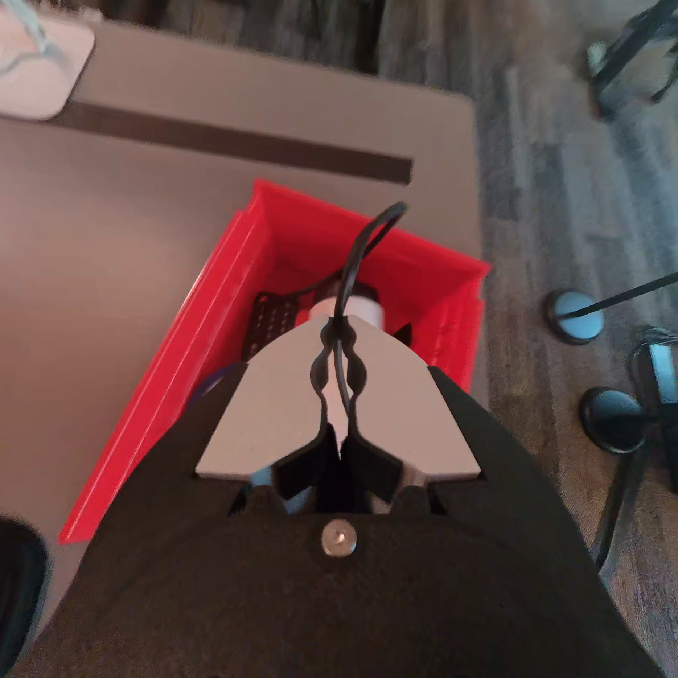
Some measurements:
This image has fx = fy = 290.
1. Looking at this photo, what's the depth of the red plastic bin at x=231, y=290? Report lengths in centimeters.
25.5 centimetres
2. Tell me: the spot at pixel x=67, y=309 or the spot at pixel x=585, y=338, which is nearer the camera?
the spot at pixel x=67, y=309
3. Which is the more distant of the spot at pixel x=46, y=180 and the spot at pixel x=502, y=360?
the spot at pixel x=502, y=360
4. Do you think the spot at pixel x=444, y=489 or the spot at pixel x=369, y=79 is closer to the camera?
the spot at pixel x=444, y=489
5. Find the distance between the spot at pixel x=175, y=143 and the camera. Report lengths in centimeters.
36.3 centimetres
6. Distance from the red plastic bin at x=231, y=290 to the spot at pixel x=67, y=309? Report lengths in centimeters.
18.7 centimetres
